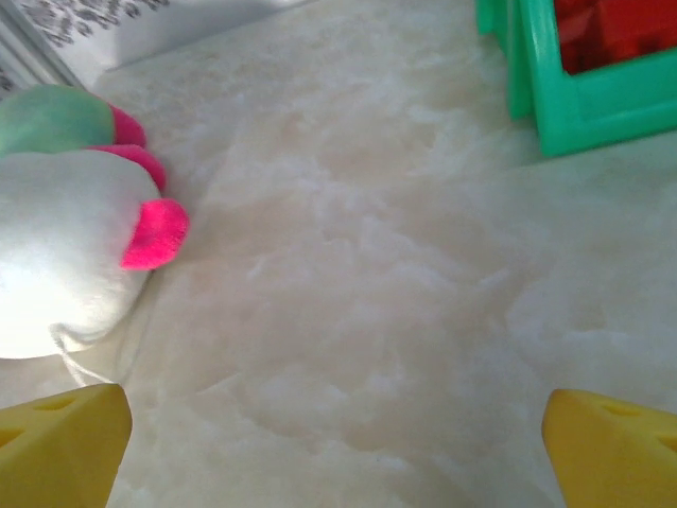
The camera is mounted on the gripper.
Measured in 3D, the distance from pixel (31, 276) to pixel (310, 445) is 13.8 cm.
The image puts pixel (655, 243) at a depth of 16.7 cm.
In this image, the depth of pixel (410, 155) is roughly 23.8 cm.
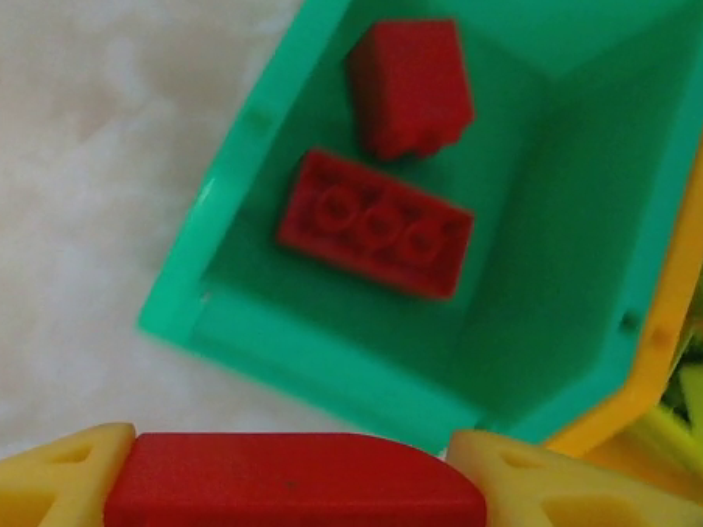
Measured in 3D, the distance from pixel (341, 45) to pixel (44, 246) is 13.2 cm.
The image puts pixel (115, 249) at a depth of 20.2 cm.
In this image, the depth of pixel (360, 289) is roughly 22.8 cm.
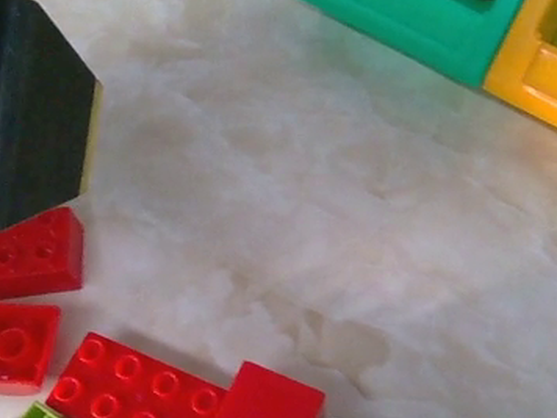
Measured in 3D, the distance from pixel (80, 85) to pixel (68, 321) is 12.0 cm.
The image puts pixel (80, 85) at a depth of 18.2 cm.
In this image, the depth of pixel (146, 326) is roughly 25.8 cm.
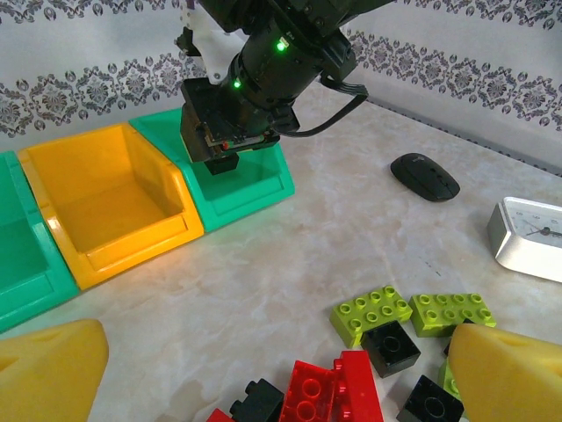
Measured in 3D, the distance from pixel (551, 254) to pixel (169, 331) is 36.8 cm.
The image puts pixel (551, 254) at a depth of 33.4 cm.
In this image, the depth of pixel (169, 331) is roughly 29.5 cm.
